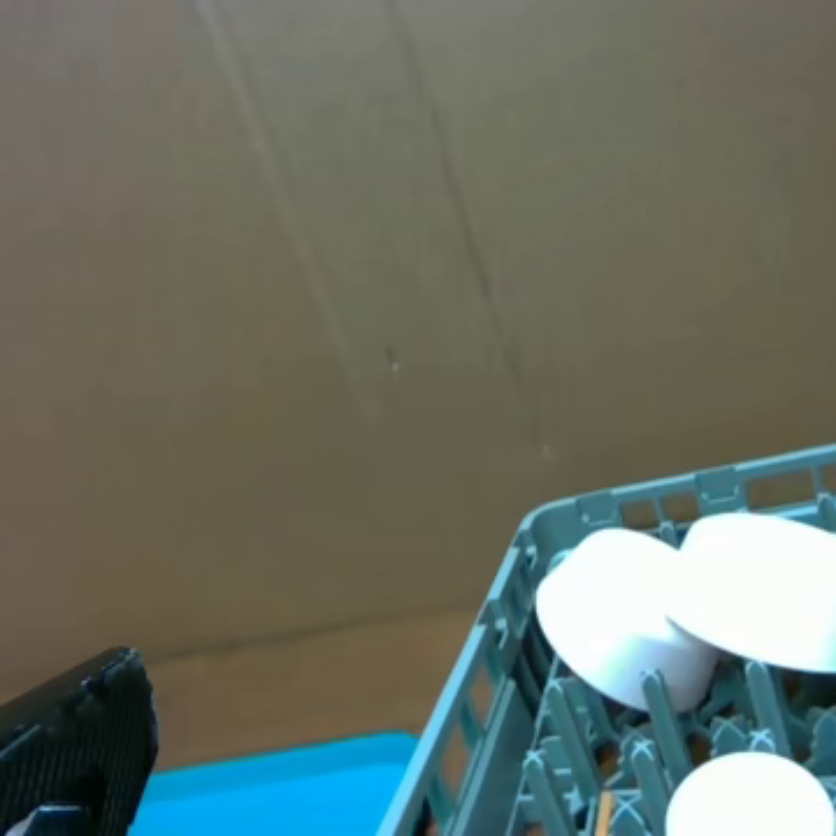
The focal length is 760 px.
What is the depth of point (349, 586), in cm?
72.9
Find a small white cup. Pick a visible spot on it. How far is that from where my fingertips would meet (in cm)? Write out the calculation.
Where the fingertips would meet: pixel (507, 691), depth ≈ 9.5 cm
Small white cup: pixel (751, 793), depth ≈ 25.8 cm
Ahead = object depth - fingertip depth = 25.8 - 9.5 = 16.3 cm
Right of the fingertips ≈ 8.3 cm
Down from the fingertips ≈ 9.6 cm
Distance = √(ahead² + right² + down²) = √(16.3² + 8.3² + 9.6²) = 20.7 cm
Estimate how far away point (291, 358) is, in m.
0.66
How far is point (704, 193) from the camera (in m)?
0.55
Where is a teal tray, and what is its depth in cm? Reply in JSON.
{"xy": [477, 786], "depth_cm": 38.9}
